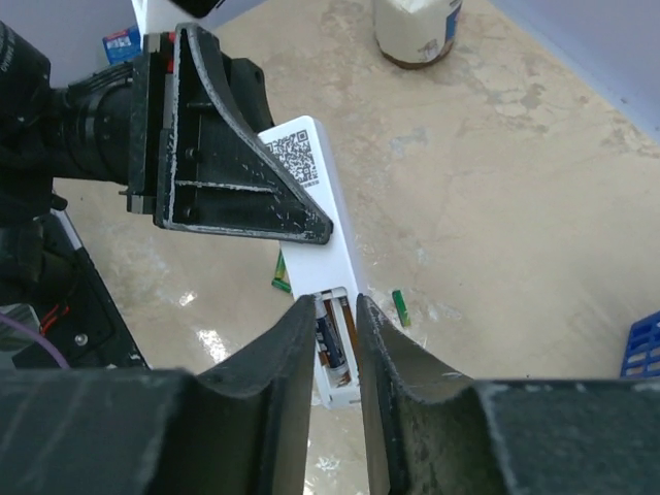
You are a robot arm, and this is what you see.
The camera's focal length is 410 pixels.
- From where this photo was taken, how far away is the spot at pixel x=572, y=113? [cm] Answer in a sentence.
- From the viewpoint of this photo, the spot at pixel x=572, y=113 is 56.1 centimeters away.
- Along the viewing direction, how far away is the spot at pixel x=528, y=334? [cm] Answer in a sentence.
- The depth of the spot at pixel x=528, y=334 is 46.8 centimeters.
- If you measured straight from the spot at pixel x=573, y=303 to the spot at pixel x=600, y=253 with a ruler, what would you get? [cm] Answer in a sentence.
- Going straight from the spot at pixel x=573, y=303 to the spot at pixel x=600, y=253 covers 7.7 centimeters.
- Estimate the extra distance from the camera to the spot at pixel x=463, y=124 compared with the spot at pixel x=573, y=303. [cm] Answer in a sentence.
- The additional distance from the camera to the spot at pixel x=463, y=124, beyond the spot at pixel x=573, y=303, is 8.6 centimeters.
